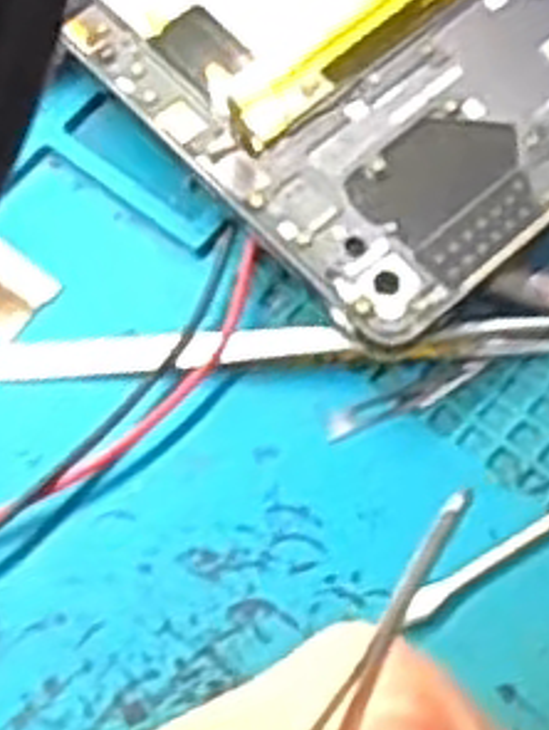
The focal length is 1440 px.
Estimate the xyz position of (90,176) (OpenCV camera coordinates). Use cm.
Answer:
(-4.5, -4.5, 34.5)

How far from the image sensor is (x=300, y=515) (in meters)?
0.314

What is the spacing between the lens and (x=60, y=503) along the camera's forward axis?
313 millimetres

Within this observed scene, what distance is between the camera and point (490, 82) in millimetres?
343

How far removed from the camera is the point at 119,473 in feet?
1.037

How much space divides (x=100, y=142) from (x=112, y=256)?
30 mm

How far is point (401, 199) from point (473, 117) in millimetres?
28

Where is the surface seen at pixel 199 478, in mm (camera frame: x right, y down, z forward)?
(-17, 25, 317)

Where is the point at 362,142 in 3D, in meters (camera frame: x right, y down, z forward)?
(0.020, -0.052, 0.335)

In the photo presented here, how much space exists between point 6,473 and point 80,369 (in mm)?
29

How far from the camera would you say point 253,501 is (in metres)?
0.315

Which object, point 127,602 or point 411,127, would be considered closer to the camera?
point 127,602

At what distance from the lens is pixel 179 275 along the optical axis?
0.336 metres

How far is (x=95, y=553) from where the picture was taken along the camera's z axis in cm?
30.9

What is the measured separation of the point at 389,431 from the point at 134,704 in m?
0.082

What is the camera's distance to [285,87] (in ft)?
1.115

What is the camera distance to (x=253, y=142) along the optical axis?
1.096ft

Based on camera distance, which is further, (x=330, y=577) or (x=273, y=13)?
(x=273, y=13)

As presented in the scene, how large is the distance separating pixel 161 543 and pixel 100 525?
0.046 feet
